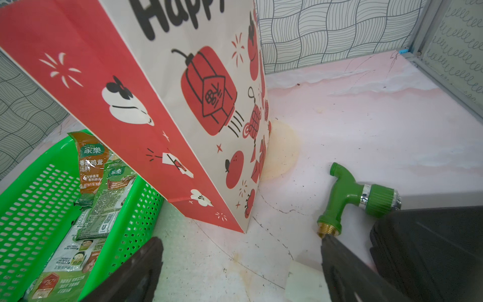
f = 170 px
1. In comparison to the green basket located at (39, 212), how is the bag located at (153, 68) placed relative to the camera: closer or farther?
Closer
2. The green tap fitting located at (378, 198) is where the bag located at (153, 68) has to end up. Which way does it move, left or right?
Right
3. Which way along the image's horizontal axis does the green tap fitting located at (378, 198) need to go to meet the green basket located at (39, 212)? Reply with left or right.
Left
